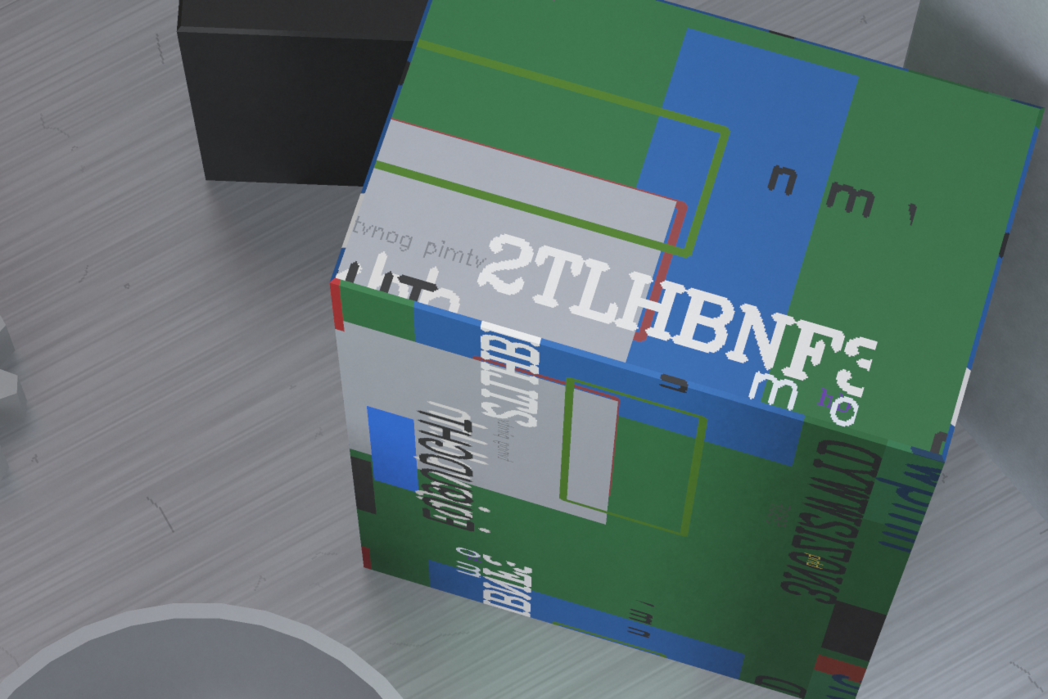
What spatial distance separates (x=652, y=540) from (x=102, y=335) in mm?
150

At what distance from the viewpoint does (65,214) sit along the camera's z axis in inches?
29.84

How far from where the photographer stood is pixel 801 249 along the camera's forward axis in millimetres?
581

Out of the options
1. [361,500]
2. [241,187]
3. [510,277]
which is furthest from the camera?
[241,187]

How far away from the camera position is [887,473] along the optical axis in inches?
22.95

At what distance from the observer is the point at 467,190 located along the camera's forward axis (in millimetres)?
584

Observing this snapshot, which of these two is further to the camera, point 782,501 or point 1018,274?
point 1018,274

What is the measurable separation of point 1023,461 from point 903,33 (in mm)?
104

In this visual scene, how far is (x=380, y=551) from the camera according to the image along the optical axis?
2.351 ft

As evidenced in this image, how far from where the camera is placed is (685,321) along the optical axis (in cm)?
57.7

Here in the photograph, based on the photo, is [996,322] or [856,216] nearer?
[856,216]

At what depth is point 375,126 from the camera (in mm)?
729

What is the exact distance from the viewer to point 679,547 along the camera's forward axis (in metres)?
0.65

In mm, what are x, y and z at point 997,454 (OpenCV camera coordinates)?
(96, 21, 736)

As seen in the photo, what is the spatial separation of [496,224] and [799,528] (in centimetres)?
8.3

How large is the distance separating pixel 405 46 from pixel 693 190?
0.12 m

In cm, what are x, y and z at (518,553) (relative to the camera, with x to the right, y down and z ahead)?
(-0.1, 3.9, 68.9)
